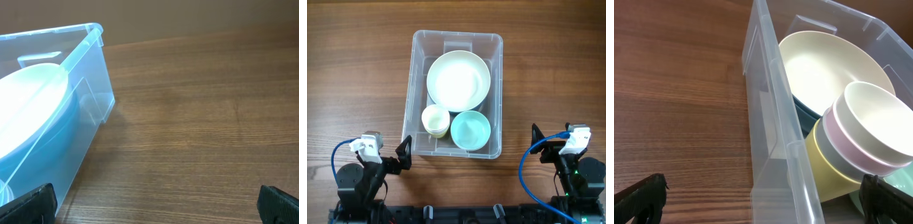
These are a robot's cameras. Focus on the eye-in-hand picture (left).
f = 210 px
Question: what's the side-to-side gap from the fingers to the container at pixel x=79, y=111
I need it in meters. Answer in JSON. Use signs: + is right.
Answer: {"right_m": -0.114}

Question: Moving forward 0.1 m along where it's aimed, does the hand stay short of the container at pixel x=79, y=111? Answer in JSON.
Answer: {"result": true}

